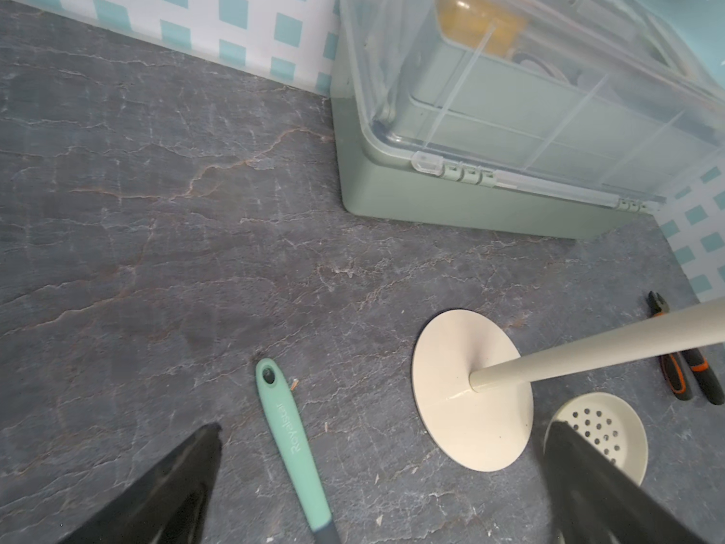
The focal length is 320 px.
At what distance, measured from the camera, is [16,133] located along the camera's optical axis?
26.8 centimetres

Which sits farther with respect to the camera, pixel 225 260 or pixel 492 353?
pixel 492 353

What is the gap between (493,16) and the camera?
18.5 cm

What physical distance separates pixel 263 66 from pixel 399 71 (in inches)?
10.97

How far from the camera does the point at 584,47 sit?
0.216m

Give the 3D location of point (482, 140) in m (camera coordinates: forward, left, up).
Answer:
(0.263, -0.102, 0.104)

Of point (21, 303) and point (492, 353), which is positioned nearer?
point (21, 303)

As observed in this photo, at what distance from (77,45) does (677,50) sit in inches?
23.97

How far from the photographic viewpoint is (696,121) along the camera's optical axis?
11.13 inches

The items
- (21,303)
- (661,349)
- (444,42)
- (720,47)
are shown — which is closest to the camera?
(661,349)

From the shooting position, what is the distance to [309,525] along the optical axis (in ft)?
0.740

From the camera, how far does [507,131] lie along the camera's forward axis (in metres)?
0.259

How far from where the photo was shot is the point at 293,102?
0.389m

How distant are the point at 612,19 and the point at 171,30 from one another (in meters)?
0.460

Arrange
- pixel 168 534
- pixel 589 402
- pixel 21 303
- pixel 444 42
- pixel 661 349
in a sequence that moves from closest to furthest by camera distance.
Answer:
pixel 168 534 → pixel 661 349 → pixel 444 42 → pixel 21 303 → pixel 589 402

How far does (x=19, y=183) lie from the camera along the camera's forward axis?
0.254m

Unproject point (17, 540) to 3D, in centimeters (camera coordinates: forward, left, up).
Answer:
(18.4, 17.9, -13.1)

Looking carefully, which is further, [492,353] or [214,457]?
[492,353]

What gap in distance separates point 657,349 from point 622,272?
1.390 feet

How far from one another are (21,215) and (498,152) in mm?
371

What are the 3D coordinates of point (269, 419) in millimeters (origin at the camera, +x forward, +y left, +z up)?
(239, 66, -98)

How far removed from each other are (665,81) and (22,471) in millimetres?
515

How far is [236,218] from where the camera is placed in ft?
0.989
